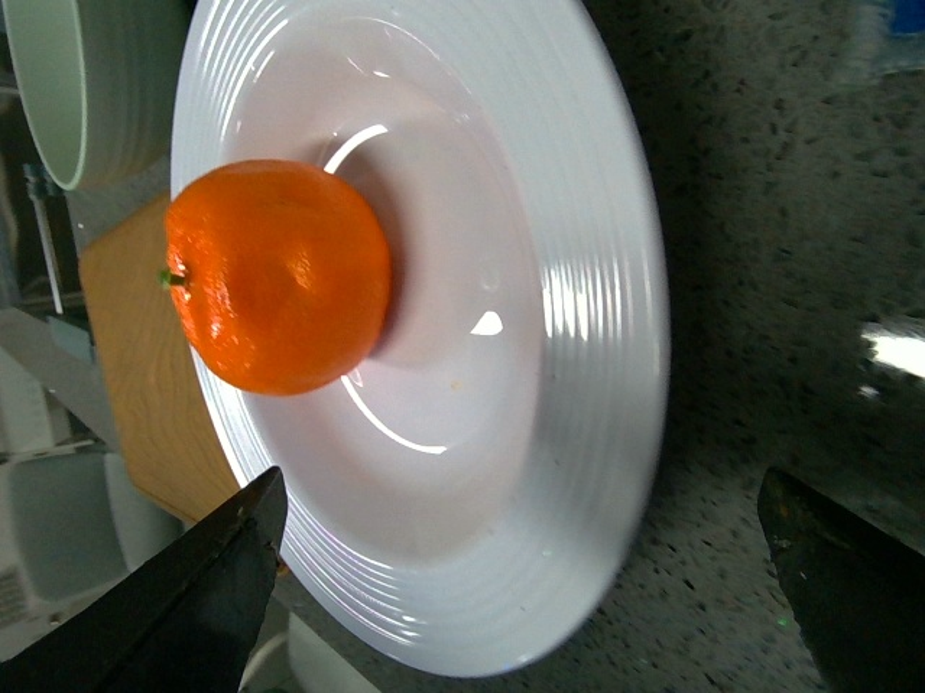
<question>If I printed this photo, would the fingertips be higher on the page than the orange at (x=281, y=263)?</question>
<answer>no</answer>
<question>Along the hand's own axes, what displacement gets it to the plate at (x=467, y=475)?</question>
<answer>0.7 cm left / 4.6 cm down / 5.3 cm forward</answer>
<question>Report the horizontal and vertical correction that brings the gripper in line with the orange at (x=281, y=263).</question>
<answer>5.6 cm left / 1.4 cm up</answer>
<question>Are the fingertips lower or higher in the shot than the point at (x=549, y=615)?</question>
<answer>higher</answer>
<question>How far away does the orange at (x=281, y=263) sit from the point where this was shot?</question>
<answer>15.2 cm</answer>
